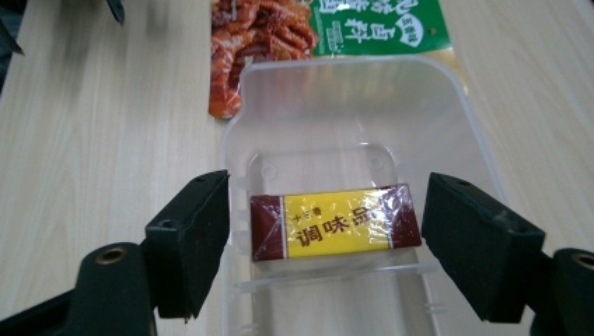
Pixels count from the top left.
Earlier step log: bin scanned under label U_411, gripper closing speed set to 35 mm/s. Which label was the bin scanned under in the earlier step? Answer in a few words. Label U_411
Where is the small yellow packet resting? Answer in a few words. Inside the clear container
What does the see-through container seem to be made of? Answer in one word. Plastic
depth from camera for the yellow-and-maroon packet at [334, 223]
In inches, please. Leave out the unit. 4.3
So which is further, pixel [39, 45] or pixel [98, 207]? pixel [39, 45]
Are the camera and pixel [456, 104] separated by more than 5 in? yes
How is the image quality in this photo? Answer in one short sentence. The picture is a bit soft and grainy, with fairly even, dull indoor lighting.
